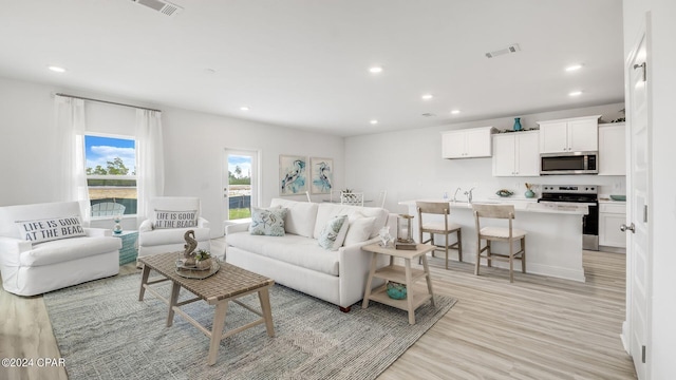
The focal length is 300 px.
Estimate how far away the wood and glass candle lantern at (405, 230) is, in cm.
272.3
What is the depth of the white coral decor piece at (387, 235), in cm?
281.2
